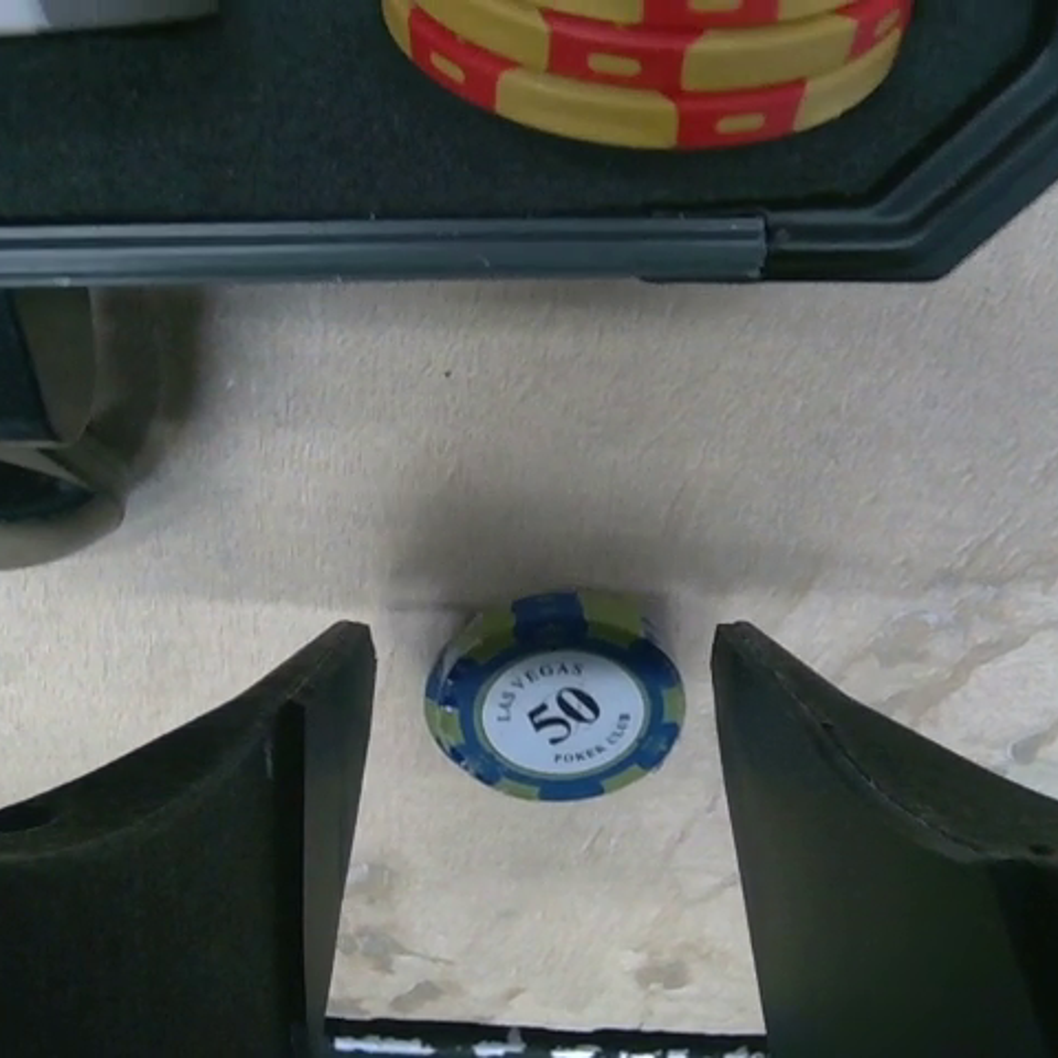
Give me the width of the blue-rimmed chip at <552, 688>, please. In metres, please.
0.041 m
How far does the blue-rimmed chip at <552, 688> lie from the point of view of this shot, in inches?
6.1 in
